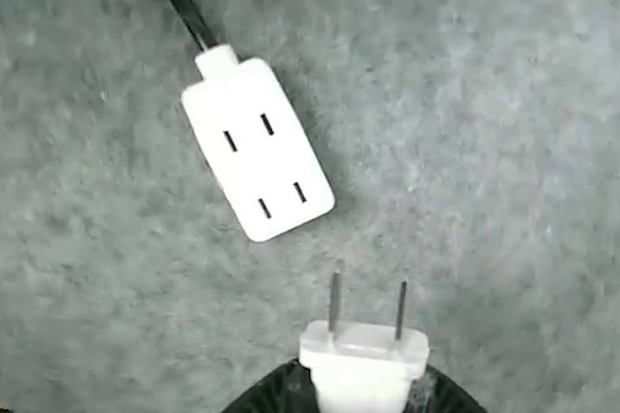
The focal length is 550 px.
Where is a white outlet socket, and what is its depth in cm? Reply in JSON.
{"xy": [256, 147], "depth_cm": 16.7}
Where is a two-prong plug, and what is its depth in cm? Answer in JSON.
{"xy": [363, 359], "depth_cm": 10.8}
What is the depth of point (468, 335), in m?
0.224
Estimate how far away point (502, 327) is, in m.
0.226
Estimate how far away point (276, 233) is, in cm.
17.6
